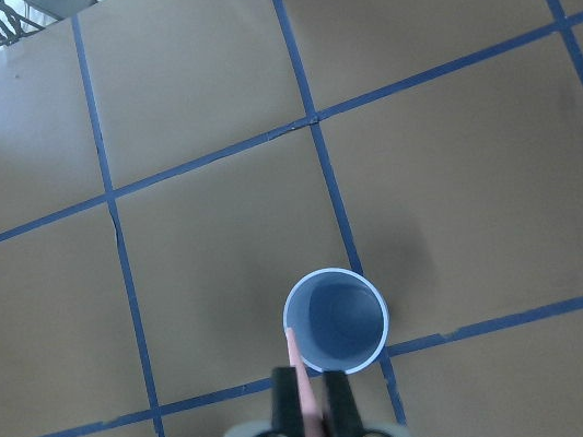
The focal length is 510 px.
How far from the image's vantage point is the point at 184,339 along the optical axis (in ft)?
1.716

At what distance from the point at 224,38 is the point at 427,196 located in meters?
0.280

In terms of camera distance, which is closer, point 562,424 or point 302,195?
point 562,424

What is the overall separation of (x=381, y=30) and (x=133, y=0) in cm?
29.9

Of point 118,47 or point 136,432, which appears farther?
point 118,47

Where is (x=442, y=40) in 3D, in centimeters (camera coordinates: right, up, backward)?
(14.6, 17.2, -49.3)

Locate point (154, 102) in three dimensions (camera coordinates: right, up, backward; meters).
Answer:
(-0.156, 0.133, -0.569)

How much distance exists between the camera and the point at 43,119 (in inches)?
23.92

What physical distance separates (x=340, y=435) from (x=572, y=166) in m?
0.414

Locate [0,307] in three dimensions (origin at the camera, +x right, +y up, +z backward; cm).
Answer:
(-34.5, -10.6, -58.8)

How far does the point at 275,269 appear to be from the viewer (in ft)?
1.664

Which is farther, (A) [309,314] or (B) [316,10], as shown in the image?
(B) [316,10]

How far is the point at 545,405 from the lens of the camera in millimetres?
430

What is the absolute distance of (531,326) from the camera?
44.1 centimetres

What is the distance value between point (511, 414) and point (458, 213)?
0.178m

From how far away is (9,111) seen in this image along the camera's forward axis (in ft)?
2.045

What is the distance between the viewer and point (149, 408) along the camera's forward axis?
523 millimetres

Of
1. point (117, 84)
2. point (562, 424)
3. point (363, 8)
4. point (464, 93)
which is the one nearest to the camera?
point (562, 424)

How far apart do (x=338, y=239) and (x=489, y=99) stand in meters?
0.191

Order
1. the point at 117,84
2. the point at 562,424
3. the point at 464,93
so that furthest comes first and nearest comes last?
the point at 117,84 > the point at 464,93 > the point at 562,424

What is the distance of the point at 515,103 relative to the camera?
0.468 metres

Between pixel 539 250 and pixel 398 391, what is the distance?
0.578 feet

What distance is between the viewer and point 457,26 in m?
0.491
